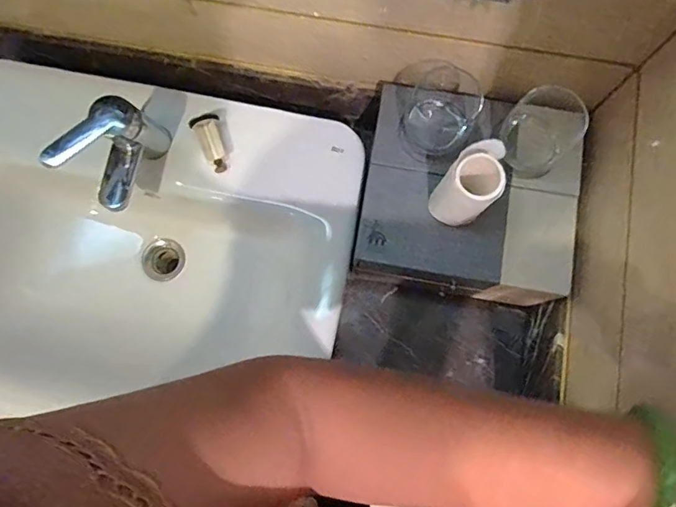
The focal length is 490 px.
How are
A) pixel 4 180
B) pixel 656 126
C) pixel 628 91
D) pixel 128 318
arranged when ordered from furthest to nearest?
pixel 128 318, pixel 4 180, pixel 628 91, pixel 656 126

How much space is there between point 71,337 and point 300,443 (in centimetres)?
52.8

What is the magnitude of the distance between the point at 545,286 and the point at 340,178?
10.96 inches

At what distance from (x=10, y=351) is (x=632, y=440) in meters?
0.708

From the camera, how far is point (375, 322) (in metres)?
0.691

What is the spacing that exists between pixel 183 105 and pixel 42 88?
21.2cm

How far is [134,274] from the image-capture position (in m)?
0.706

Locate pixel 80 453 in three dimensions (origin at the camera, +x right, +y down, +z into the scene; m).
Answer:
(-0.098, 0.076, 0.187)

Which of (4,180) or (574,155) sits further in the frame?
(4,180)

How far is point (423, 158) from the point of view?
23.02 inches

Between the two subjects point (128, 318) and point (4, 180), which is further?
point (128, 318)

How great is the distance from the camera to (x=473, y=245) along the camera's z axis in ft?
1.872

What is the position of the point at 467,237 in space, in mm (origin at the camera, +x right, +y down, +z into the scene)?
(152, -19, 573)

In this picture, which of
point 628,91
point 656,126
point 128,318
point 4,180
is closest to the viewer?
point 656,126

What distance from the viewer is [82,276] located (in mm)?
676

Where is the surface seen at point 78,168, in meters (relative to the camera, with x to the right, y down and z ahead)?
(-0.337, -0.110, 0.636)

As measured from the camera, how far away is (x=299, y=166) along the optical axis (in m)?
0.621

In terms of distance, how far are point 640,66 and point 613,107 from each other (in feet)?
0.191

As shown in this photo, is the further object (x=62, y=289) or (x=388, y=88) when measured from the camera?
(x=62, y=289)

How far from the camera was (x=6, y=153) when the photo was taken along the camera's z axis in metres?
0.647

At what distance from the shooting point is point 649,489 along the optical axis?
243 millimetres

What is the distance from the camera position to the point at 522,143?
0.577 meters

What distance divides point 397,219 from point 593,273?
22.8 centimetres
